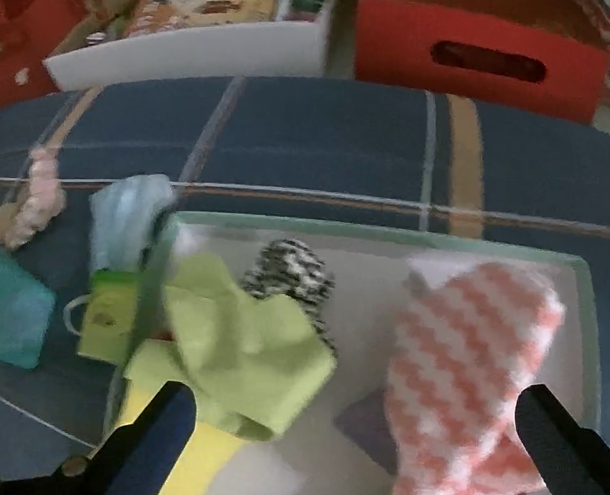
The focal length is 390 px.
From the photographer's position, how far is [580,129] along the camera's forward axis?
0.32 meters

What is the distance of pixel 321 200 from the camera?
29.4 centimetres

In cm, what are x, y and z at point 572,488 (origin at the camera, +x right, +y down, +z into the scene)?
(5.8, 5.4, 5.8)

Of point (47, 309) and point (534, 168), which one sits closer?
point (47, 309)

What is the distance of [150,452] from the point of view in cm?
7.7

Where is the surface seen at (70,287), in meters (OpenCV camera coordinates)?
(-0.199, 0.030, 0.281)

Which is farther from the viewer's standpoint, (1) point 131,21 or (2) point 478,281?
(1) point 131,21

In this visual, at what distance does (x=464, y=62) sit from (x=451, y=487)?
0.44 meters

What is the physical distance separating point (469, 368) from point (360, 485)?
0.10 metres

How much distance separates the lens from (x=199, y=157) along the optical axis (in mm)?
330

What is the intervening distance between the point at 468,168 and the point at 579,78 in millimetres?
269

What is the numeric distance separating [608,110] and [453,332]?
0.55 metres

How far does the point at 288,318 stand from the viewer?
8.20 inches

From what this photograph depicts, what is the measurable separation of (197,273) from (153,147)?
19.7cm

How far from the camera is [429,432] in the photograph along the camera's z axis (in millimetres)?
158

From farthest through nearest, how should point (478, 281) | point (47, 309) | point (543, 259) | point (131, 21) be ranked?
1. point (131, 21)
2. point (47, 309)
3. point (543, 259)
4. point (478, 281)

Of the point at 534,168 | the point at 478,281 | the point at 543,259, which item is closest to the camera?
the point at 478,281

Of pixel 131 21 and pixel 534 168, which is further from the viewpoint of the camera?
pixel 131 21

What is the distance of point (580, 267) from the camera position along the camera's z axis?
0.710 feet

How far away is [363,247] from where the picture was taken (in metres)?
0.26

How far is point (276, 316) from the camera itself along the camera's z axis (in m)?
0.21

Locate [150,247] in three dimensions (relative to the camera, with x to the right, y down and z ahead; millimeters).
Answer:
(-116, -1, 273)

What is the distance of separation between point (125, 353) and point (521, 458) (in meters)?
0.24
